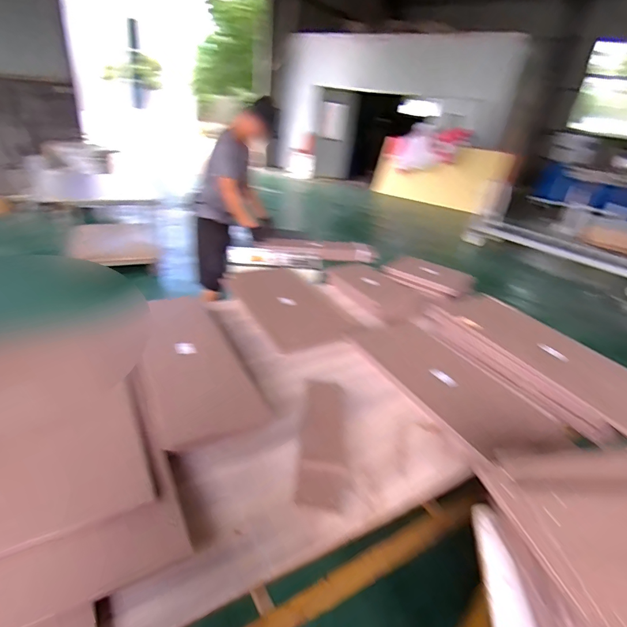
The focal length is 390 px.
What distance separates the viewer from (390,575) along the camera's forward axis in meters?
1.423

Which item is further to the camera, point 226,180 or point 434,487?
point 226,180

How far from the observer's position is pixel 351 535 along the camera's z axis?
2.965ft

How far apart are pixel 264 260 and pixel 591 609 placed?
190.1cm

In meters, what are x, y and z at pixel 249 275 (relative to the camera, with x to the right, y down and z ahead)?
(-0.330, -0.193, 1.953)

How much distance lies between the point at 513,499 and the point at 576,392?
78.5cm

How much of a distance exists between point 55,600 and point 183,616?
223 millimetres

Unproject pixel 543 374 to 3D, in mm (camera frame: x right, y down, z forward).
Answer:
(844, 222, 1486)

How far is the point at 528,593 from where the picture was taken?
844 mm

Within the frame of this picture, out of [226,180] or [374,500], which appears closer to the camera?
[374,500]

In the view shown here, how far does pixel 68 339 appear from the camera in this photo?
1626 millimetres

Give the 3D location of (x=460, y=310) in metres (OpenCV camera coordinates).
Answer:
(0.660, -0.014, 1.796)

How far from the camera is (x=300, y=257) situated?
2.271 m

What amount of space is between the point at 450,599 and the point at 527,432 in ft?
2.028

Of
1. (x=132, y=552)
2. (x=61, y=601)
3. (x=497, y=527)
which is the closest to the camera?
(x=61, y=601)

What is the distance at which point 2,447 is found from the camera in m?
1.426

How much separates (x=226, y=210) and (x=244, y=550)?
1.890 m

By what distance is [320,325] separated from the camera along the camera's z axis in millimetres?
1741

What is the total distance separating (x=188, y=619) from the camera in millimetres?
703

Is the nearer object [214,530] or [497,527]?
[214,530]

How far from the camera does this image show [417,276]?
1993mm

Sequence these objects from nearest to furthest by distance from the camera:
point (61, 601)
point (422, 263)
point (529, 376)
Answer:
1. point (61, 601)
2. point (529, 376)
3. point (422, 263)

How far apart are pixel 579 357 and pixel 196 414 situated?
1.327 m
